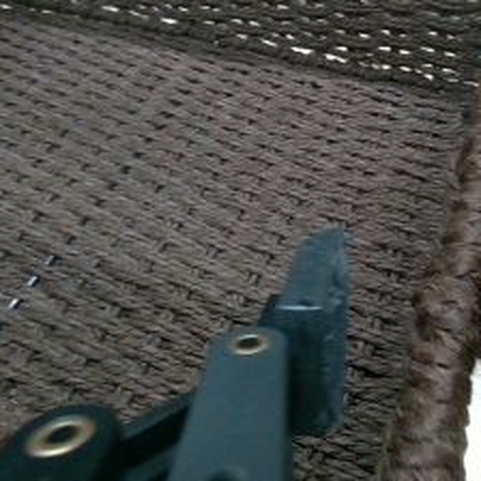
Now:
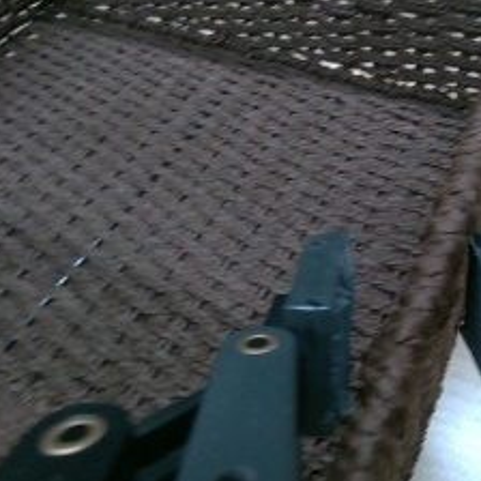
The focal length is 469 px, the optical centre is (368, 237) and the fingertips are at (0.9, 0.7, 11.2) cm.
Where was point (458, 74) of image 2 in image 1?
[434, 54]
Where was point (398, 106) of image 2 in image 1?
[375, 89]
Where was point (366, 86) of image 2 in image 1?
[341, 71]
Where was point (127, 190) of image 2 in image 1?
[97, 183]
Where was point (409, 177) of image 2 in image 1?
[393, 156]
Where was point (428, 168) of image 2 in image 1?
[411, 147]
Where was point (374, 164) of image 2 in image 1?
[357, 146]
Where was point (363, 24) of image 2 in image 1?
[337, 7]
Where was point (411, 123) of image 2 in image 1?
[390, 105]
